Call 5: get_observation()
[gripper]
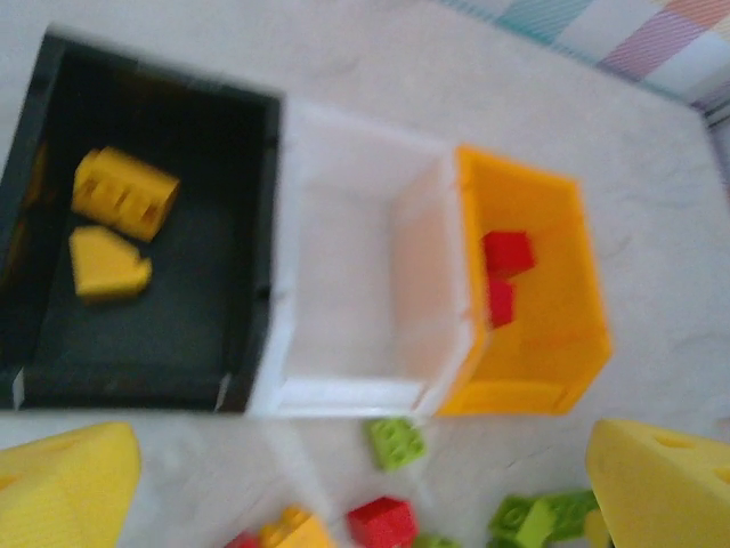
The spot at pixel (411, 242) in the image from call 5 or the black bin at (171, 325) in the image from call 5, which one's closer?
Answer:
black bin at (171, 325) in the image from call 5
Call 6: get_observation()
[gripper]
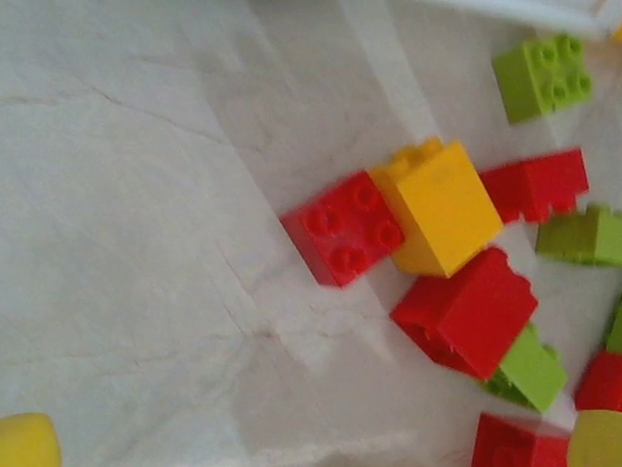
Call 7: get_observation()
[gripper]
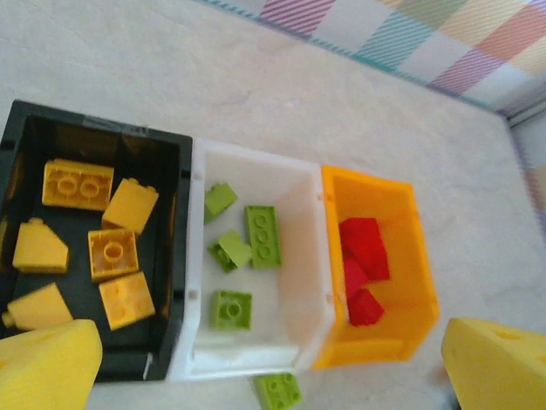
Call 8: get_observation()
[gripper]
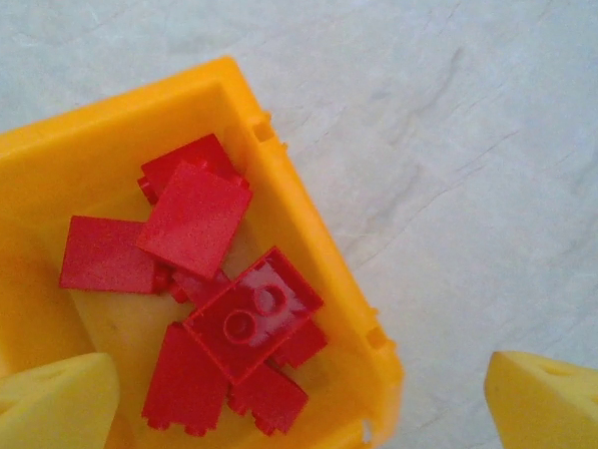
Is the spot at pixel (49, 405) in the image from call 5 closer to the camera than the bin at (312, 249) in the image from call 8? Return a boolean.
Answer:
false
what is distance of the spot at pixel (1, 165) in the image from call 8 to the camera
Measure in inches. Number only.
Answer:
5.1
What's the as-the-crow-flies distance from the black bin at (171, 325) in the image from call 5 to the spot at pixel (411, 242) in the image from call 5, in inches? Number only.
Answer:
6.8
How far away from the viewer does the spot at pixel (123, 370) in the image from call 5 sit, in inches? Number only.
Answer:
8.6
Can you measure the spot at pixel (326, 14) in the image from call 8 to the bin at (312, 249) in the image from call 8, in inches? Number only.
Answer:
7.3
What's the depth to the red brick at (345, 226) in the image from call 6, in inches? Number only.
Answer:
7.0
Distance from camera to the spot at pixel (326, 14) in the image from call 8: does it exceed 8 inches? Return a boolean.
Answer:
true
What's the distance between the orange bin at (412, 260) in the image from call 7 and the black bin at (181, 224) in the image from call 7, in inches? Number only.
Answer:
9.4
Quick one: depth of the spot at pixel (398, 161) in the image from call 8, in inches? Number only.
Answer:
9.8
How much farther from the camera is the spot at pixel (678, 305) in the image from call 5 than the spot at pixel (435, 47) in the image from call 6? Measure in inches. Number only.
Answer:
11.0
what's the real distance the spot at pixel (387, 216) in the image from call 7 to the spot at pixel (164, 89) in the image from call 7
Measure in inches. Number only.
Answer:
11.1
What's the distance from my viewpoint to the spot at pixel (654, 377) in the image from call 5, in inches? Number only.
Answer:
17.5
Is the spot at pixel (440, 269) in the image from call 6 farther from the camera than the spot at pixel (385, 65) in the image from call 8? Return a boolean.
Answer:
false
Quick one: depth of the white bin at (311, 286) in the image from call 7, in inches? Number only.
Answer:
11.5
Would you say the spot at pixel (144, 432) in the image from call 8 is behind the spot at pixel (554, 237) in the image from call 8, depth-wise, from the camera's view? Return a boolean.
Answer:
false
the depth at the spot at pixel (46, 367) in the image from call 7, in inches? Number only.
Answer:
2.8
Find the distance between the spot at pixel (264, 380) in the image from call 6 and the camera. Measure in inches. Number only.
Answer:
7.3
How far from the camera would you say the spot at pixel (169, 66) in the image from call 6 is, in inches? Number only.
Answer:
7.0
